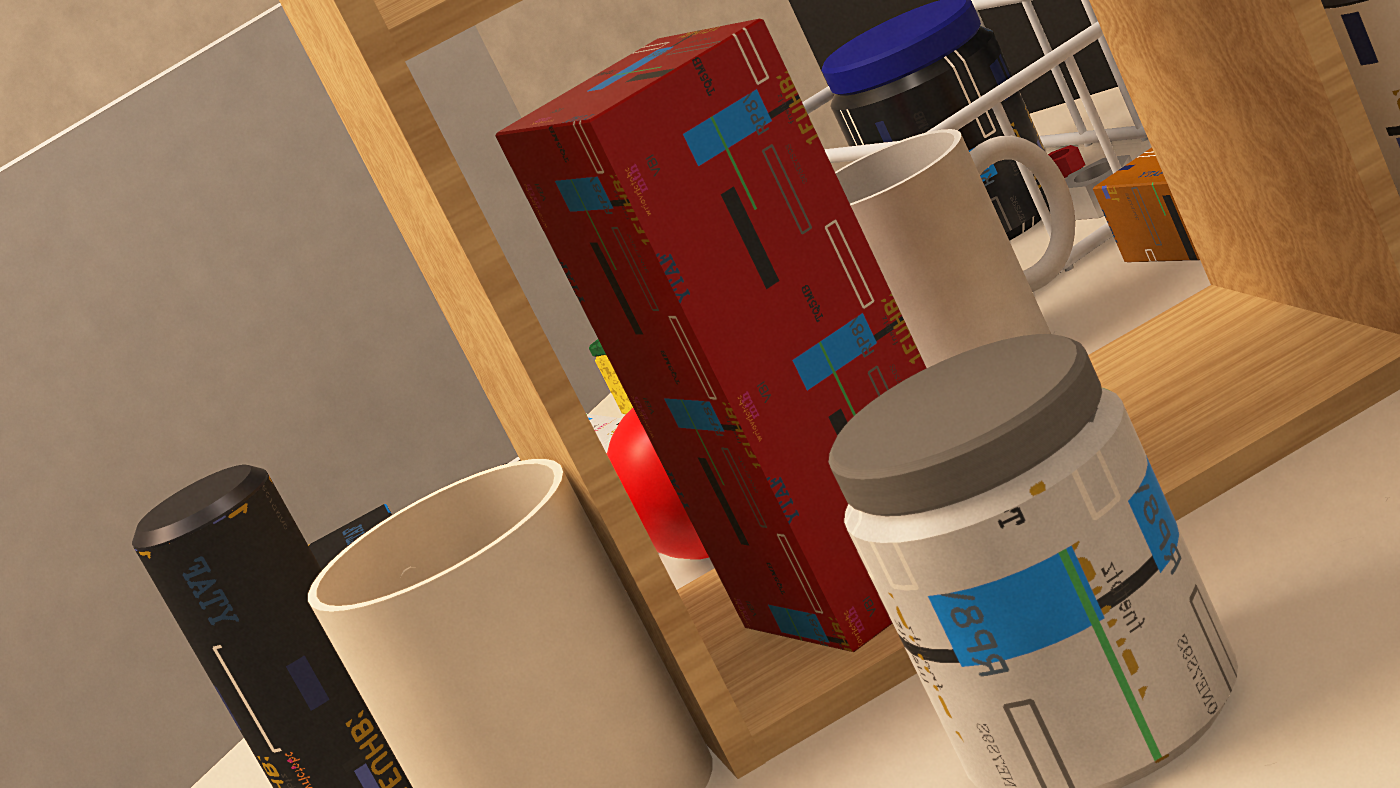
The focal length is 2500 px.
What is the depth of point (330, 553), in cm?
99.7
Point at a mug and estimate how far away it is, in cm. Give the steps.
Position in the image: (506, 644)
Edges: (384, 736), (633, 606)
Span in the image = √((633 − 384)² + (736 − 606)²) = 281 px
Real span ≈ 8.8 cm
Distance = focal length × real span ÷ span in the image = 2500 × 8.8 ÷ 281 = 78.3 cm
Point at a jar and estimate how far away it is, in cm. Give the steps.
Position in the image: (1033, 568)
Edges: (899, 635), (1170, 510)
Span in the image = √((1170 − 899)² + (635 − 510)²) = 298 px
Real span ≈ 8.1 cm
Distance = focal length × real span ÷ span in the image = 2500 × 8.1 ÷ 298 = 68.0 cm
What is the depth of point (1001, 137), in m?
1.039
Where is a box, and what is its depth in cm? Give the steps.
Position in the image: (727, 306)
Edges: (633, 407), (884, 279)
Span in the image = √((884 − 633)² + (407 − 279)²) = 282 px
Real span ≈ 9.8 cm
Distance = focal length × real span ÷ span in the image = 2500 × 9.8 ÷ 282 = 86.9 cm
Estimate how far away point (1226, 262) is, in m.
0.961
